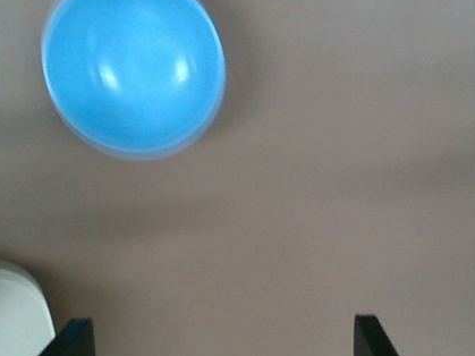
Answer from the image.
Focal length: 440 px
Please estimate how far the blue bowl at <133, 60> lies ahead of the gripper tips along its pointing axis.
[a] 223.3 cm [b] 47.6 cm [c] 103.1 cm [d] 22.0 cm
d
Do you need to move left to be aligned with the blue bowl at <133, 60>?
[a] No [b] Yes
b
